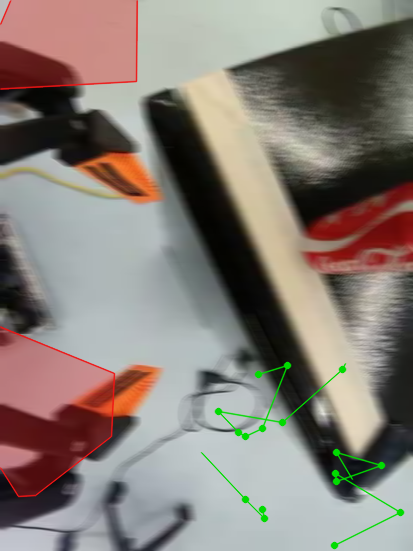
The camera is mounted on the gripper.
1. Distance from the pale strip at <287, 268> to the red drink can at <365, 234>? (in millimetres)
72 mm
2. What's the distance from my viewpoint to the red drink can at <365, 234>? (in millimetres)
143 mm
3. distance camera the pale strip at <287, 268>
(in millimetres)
208 mm
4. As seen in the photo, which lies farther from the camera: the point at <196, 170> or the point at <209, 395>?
The point at <209, 395>
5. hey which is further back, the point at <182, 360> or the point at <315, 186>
The point at <182, 360>
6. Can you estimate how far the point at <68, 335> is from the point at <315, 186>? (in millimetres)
1054 mm
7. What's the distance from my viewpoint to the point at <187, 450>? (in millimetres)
1028 mm
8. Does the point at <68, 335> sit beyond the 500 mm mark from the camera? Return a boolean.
True
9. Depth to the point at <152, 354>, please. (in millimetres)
985 mm
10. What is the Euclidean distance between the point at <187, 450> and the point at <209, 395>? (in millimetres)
299 mm
